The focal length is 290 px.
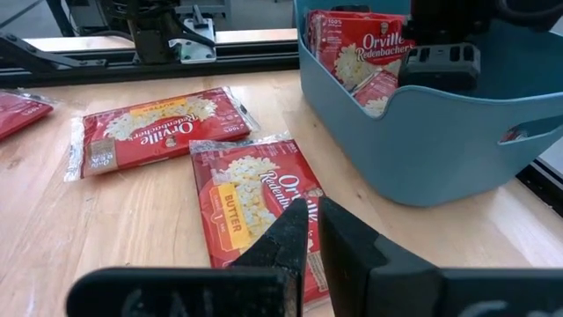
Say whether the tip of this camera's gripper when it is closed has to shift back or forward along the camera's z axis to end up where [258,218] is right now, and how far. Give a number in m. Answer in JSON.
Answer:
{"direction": "forward", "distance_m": 0.103}

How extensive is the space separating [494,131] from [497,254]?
100 millimetres

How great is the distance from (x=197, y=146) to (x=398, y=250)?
0.781 feet

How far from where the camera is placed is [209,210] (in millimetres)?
220

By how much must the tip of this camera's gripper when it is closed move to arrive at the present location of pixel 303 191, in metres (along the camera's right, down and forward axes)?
(0.006, 0.007, 0.126)

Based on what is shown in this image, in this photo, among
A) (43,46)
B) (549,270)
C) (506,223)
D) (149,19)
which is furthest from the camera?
(43,46)

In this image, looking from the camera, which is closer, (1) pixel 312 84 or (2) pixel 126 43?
(1) pixel 312 84

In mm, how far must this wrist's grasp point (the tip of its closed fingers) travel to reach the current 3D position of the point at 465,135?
134

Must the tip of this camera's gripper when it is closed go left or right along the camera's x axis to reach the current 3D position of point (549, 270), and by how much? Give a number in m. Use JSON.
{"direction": "right", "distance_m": 0.022}

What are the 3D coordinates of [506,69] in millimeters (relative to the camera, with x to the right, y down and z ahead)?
(224, -91, 282)

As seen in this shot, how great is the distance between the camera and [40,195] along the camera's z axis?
0.242 m

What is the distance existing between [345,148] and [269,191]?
0.097 m

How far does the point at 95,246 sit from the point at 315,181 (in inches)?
6.95

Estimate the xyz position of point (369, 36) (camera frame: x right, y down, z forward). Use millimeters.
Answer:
(90, -127, 291)

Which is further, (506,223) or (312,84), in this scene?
(312,84)

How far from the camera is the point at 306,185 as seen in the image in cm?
24.1

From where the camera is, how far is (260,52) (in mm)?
453

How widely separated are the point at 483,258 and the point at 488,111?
11.6cm

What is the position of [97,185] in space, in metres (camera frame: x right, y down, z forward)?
(-0.165, 0.023, 0.252)

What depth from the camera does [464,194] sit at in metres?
0.243

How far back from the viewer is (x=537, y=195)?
261mm

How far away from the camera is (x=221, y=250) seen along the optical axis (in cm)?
19.4

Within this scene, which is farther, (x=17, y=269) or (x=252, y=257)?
(x=17, y=269)

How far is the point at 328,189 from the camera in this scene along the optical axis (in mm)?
258

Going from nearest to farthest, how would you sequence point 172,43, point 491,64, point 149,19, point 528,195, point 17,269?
point 17,269
point 528,195
point 491,64
point 149,19
point 172,43

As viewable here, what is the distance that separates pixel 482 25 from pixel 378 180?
15.7 cm

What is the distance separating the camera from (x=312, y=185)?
0.241 meters
